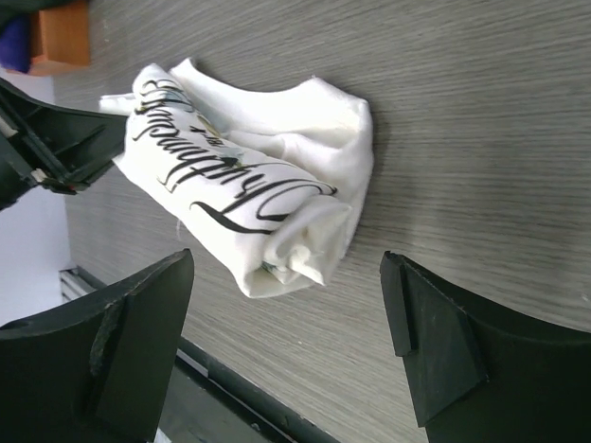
Operator: Going by depth from the camera, is the spot at (170, 233) the nearer one relative to the spot at (102, 122)?
A: Yes
B: No
Robot: B
Operator: What depth does the camera see the spot at (139, 132) at?
A: 25.2 cm
B: 110.6 cm
C: 52.8 cm
Robot: A
Operator: Estimate the real-world distance between the spot at (56, 286) and the spot at (139, 132).
A: 27.6 cm
B: 60.1 cm
Robot: B
Operator: I want to know how far the spot at (56, 293) is from the camera.
A: 70.5 cm
B: 238.9 cm
C: 38.3 cm
D: 129.8 cm
Robot: A
Operator: Can you estimate how far the spot at (56, 293) is from the spot at (170, 233)?
A: 25.5 cm
B: 48.7 cm
C: 93.0 cm
D: 177.6 cm
Robot: B
Operator: Say the depth of the spot at (575, 295).
A: 24.8 cm
B: 42.5 cm
C: 14.4 cm
Robot: C
Operator: I'm trying to tell which is farther from the camera, the spot at (112, 71) or the spot at (56, 286).
A: the spot at (112, 71)
B: the spot at (56, 286)
Robot: B
